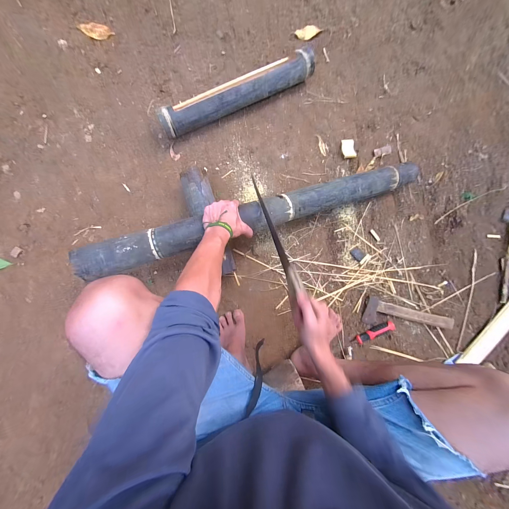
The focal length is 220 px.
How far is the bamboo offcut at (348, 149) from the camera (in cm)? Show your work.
Edges: (349, 139), (349, 158)
Real size: about 6.6 cm
Apparent size = 158 - 139 = 19 px
Depth = focal length * real size / apparent size = 220 * 6.6 / 19 = 76.4 cm
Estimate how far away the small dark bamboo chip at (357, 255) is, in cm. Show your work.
Edges: (351, 249), (362, 259)
Real size: about 5.0 cm
Apparent size = sqrt((362 - 351)^2 + (259 - 249)^2) = 15 px
Depth = focal length * real size / apparent size = 220 * 5.0 / 15 = 73.3 cm
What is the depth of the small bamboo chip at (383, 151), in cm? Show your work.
Edges: (373, 154), (391, 148)
Real size: about 6.6 cm
Apparent size = sqrt((391 - 373)^2 + (154 - 148)^2) = 19 px
Depth = focal length * real size / apparent size = 220 * 6.6 / 19 = 76.4 cm
